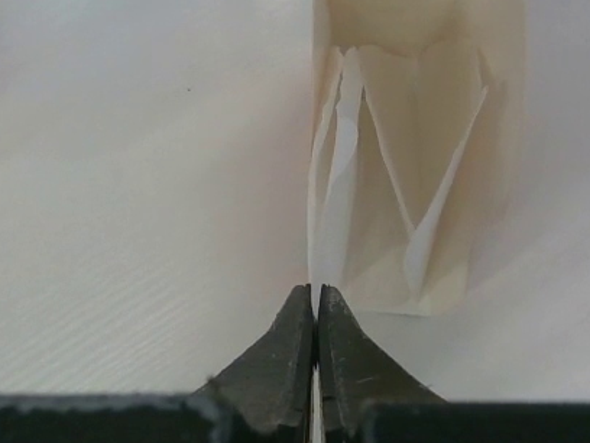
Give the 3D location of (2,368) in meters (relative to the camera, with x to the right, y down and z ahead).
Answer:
(-0.130, 0.065, 0.253)

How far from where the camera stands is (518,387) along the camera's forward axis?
0.826ft

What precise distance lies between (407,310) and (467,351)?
1.34 inches

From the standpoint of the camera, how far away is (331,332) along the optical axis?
106 mm

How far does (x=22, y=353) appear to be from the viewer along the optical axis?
25.4 cm

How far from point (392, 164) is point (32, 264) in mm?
169

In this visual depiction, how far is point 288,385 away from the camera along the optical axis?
8.2 cm

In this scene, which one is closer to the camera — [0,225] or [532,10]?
[0,225]

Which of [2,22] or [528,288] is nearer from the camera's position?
[528,288]

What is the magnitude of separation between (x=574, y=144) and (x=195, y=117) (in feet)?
0.608

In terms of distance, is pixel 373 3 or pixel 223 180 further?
pixel 223 180

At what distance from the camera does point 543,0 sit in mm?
286

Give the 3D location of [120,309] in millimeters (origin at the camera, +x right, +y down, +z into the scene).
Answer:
(-78, 40, 258)

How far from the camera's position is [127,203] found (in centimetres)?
26.6

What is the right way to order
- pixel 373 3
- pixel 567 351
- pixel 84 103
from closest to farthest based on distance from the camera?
1. pixel 373 3
2. pixel 567 351
3. pixel 84 103

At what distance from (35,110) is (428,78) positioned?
0.184 metres

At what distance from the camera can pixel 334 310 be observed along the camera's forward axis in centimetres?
12.1

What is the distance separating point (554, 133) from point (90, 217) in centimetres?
22.6

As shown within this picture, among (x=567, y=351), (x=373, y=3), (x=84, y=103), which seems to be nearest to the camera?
(x=373, y=3)

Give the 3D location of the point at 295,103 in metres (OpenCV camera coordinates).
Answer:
(0.001, -0.057, 0.275)

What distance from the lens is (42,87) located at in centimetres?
27.6

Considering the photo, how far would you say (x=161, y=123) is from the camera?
0.896 feet
